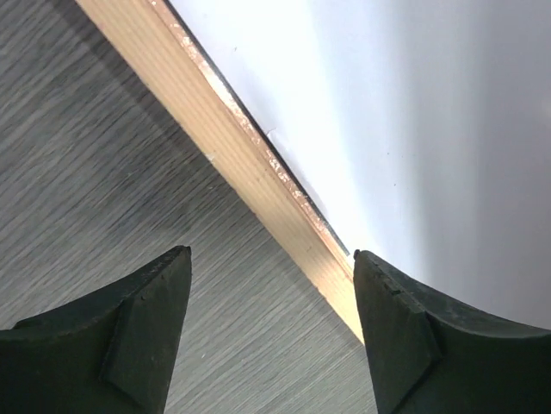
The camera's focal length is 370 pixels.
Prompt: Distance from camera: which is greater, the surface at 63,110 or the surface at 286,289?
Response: the surface at 286,289

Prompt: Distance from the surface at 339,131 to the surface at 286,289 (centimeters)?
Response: ~8.3 cm

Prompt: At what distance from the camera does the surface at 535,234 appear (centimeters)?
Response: ~21.6 cm

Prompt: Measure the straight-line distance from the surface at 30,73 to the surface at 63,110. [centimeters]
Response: ~1.4 cm

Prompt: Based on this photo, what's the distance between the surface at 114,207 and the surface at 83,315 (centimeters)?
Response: ~7.7 cm

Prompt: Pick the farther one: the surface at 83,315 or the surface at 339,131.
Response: the surface at 339,131

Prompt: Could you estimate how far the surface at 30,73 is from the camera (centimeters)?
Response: ~12.3 cm

